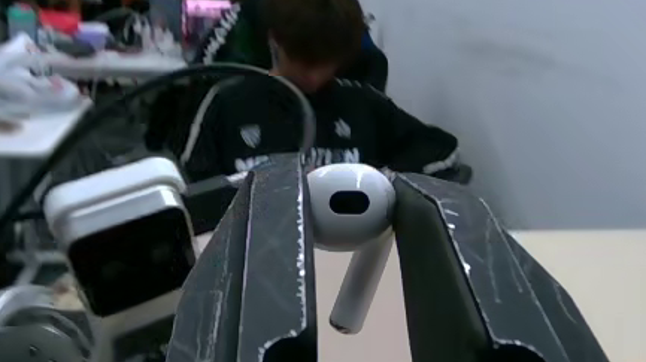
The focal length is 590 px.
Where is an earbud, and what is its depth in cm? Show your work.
Location: (351, 195)
Edge pixels: (352, 164), (352, 249)
Size in pixels = 249 - 164 = 85 px
Physical size ≈ 1.4 cm
Distance = focal length * physical size / size in pixels = 590 * 1.4 / 85 = 9.7 cm
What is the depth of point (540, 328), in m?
0.062
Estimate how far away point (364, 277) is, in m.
0.115
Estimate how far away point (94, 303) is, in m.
0.203
